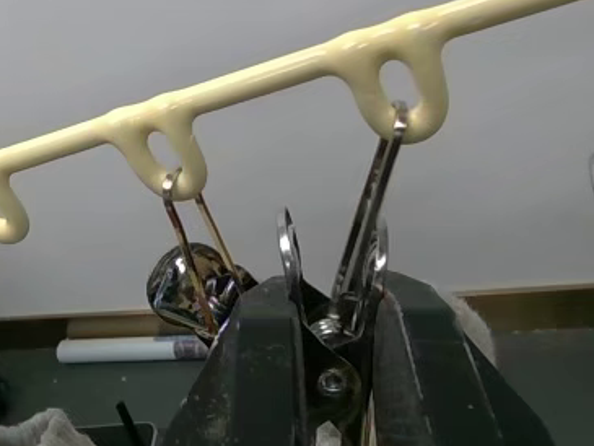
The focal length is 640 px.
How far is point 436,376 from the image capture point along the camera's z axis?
71mm

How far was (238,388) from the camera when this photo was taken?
69 mm

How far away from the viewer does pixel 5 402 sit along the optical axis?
1206 mm

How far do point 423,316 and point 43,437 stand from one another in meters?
0.137

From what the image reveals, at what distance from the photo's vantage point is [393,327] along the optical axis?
8.4 cm

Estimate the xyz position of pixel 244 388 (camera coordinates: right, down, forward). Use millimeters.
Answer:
(-6, 18, 69)

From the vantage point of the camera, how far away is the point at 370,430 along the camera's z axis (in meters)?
0.101

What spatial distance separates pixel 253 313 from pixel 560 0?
0.208 ft

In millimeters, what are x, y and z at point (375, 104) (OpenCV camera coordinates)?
(12, -18, 100)

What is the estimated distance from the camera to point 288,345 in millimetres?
76

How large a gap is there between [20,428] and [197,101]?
12.2 centimetres

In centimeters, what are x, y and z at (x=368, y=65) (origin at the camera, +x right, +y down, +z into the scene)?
(1.1, -2.4, 10.0)

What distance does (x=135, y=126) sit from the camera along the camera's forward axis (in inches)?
4.52

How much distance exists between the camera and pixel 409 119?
10.0cm

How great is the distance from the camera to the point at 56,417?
0.180m
